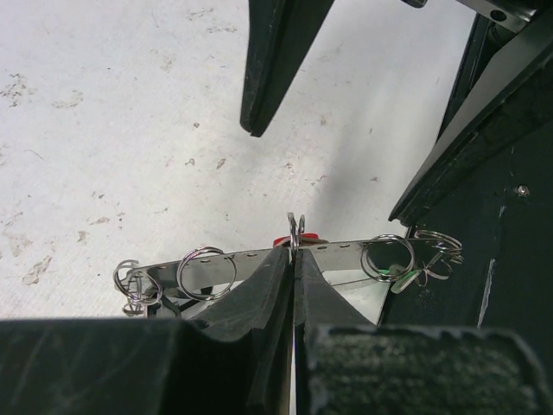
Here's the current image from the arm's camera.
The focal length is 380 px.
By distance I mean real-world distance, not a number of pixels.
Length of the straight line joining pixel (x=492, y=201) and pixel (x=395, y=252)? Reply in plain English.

The actual distance between pixel (x=492, y=201) and pixel (x=395, y=252) is close to 18.4 cm.

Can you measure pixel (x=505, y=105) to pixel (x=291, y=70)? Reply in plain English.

Pixel (x=505, y=105) and pixel (x=291, y=70) sit about 7.7 cm from each other.

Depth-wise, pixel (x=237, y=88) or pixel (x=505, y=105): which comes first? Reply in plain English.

When pixel (x=237, y=88) and pixel (x=505, y=105) are compared by distance to the camera, the closer is pixel (x=505, y=105).

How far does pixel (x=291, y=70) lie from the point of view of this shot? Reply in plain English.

Pixel (x=291, y=70) appears at a camera distance of 14.4 cm.

